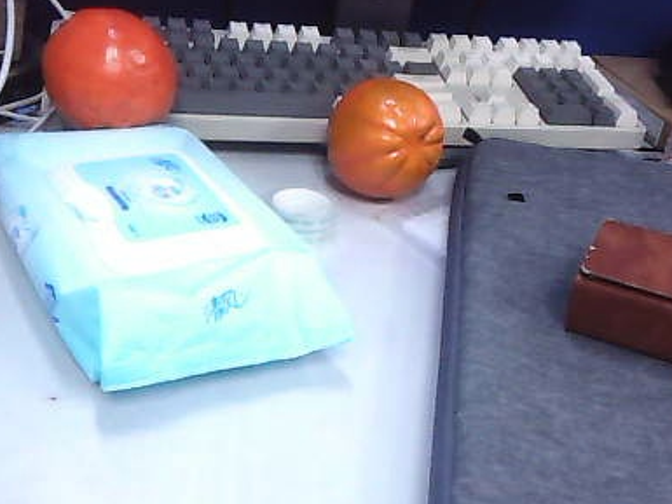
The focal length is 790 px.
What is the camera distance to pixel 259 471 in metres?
0.310

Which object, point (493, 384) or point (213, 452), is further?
point (493, 384)

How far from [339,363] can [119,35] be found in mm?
232

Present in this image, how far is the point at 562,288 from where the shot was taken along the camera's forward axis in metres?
0.417

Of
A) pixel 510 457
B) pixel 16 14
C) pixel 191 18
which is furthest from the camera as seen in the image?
pixel 191 18

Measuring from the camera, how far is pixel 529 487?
295 millimetres

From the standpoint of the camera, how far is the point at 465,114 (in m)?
0.587

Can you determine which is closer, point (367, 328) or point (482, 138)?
point (367, 328)

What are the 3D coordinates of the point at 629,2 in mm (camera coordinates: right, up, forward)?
(272, 231, 759)

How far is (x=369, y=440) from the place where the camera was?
0.335 metres

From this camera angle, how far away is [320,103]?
560 mm

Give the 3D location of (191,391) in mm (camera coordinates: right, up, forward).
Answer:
(-64, -62, 345)

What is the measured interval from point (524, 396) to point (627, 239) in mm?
109

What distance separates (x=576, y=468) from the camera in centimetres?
30.8

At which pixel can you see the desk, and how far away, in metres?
(196, 478), 0.303 metres

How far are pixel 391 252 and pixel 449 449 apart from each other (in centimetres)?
18.0

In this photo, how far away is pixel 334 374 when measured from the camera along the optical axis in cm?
36.8

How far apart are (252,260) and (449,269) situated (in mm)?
124
